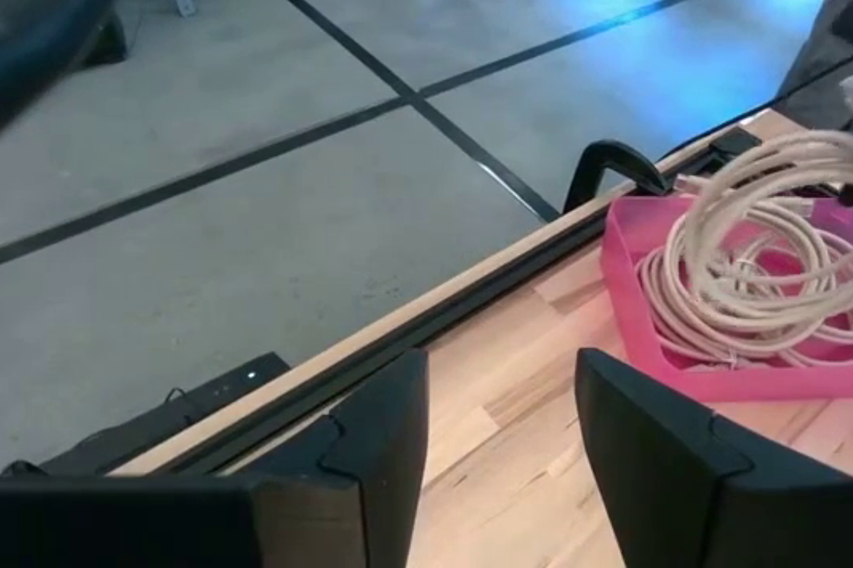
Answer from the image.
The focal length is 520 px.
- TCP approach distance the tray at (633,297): 31 cm
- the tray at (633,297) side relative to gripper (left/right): right
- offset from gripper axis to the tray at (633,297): 13 cm to the right and 10 cm down
